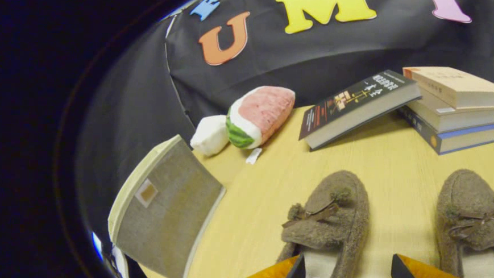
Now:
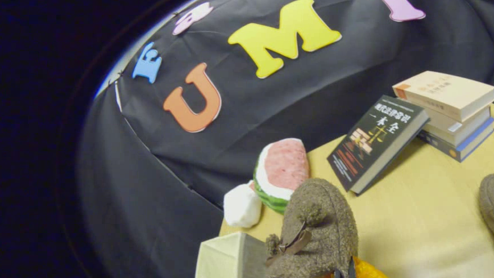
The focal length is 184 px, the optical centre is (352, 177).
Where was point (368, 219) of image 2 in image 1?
[300, 177]
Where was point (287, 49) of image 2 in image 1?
[321, 14]
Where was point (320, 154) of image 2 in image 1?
[304, 109]
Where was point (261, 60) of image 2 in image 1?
[294, 19]
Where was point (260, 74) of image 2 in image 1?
[288, 29]
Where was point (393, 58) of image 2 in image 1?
[420, 48]
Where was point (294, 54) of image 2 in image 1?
[325, 20]
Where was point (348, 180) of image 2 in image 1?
[307, 130]
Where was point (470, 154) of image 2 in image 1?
[455, 151]
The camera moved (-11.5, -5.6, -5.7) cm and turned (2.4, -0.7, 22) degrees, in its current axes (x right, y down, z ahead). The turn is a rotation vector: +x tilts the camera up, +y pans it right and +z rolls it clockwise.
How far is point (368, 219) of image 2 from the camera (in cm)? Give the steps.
Same point in image 1: (300, 177)
Lens distortion: too large to triangulate
Depth by eye ≈ 38.5 cm
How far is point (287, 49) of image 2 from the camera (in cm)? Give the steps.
Same point in image 1: (321, 14)
Lens distortion: too large to triangulate
Depth by eye ≈ 46.5 cm
